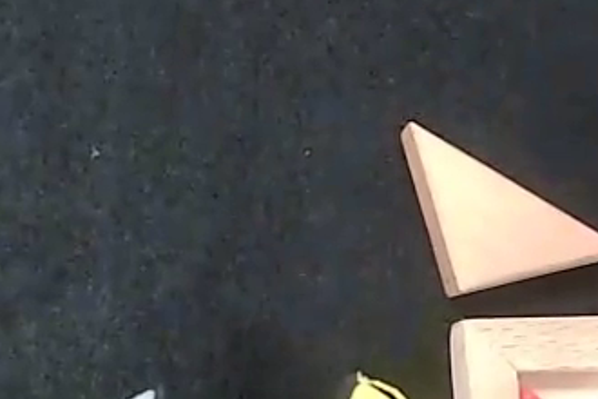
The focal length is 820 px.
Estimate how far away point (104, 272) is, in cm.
15.8
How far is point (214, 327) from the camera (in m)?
0.157
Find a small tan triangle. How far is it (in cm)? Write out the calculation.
Location: (499, 236)
Endpoints: (453, 294), (518, 185)
Size in pixels = sqrt((518 - 453)^2 + (294 - 185)^2) = 127 px
Physical size ≈ 2.4 cm
Distance = focal length * physical size / size in pixels = 820 * 2.4 / 127 = 15.5 cm
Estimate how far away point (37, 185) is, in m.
0.161
